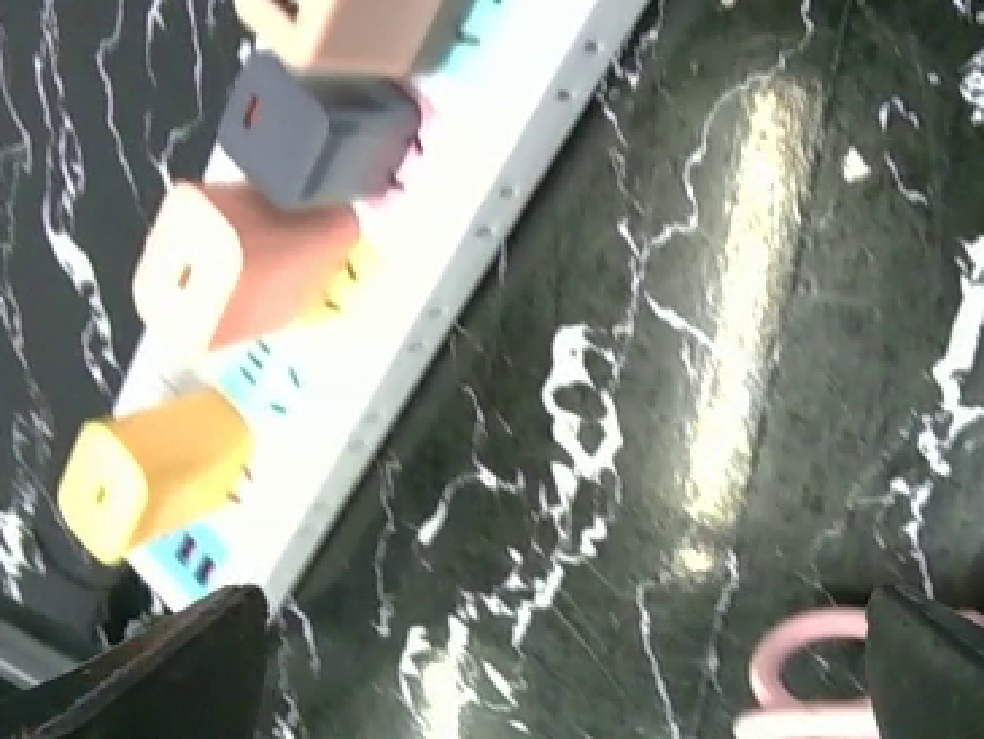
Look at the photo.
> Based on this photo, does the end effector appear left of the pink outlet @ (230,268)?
no
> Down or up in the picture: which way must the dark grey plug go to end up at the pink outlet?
down
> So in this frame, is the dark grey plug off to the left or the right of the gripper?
left
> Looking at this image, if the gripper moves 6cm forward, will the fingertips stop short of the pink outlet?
yes
